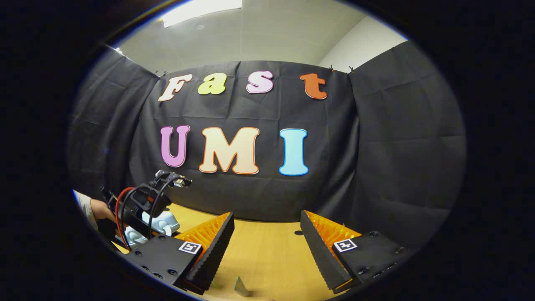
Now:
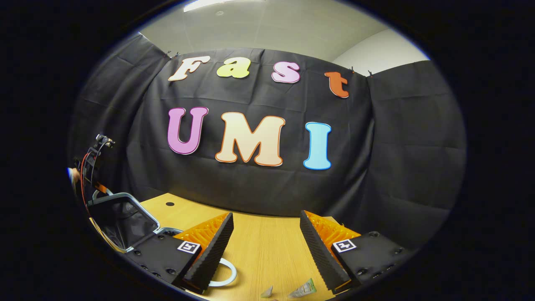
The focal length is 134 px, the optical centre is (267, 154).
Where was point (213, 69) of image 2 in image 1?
[195, 87]
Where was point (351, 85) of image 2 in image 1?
[330, 84]
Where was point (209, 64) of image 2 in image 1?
[191, 83]
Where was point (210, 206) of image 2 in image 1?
[200, 211]
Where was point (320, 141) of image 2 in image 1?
[295, 146]
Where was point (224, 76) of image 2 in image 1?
[204, 94]
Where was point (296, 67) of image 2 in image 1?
[270, 75]
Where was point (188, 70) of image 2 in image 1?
[174, 90]
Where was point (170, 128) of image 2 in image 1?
[162, 145]
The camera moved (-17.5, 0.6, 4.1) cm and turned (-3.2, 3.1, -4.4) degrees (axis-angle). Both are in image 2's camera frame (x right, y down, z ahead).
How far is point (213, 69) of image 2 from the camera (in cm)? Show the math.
In image 1: (195, 87)
Lens distortion: too large to triangulate
Depth by eye: about 68.8 cm
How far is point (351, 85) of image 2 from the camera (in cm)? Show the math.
In image 1: (330, 84)
Lens distortion: too large to triangulate
Depth by eye: about 77.0 cm
